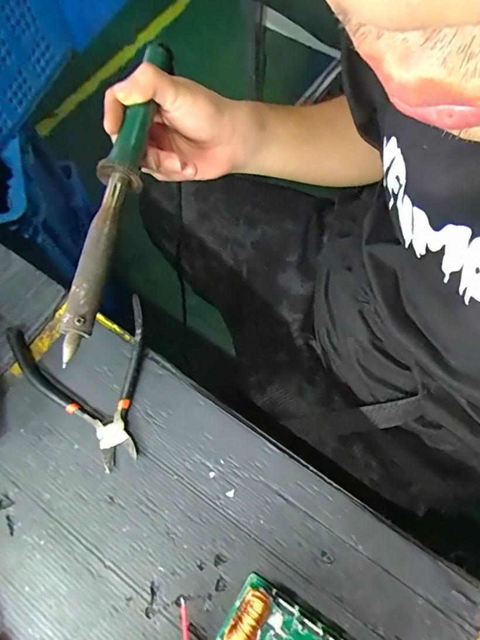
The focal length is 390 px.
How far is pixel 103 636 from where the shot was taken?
289 millimetres

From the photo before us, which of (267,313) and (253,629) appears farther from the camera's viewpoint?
(267,313)

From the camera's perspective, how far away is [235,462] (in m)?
0.33

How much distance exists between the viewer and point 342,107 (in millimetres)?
385

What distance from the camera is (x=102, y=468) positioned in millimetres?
329

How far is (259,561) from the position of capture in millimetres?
305

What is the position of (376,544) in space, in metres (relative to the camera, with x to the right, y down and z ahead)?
(0.106, 0.175, 0.306)

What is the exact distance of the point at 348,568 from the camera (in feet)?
0.98

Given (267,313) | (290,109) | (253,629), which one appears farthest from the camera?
(267,313)

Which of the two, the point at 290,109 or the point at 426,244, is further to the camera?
the point at 290,109

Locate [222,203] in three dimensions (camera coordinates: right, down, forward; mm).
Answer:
(-25, -169, 574)

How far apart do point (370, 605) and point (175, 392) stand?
22.1 centimetres

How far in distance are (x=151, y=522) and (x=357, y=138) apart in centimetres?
40.9

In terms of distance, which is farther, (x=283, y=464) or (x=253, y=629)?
(x=283, y=464)

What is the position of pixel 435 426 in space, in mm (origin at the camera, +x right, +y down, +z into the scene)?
(190, 103, 384)

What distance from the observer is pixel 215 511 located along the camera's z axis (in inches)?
12.49

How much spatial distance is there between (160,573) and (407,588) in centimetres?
18.7

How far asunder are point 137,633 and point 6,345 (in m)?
0.26

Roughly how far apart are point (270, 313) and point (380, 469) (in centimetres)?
22.2

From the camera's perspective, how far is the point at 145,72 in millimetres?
286

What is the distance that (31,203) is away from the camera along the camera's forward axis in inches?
24.74

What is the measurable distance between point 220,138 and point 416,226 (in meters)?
0.18

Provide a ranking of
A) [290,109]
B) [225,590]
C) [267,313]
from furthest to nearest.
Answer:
1. [267,313]
2. [290,109]
3. [225,590]
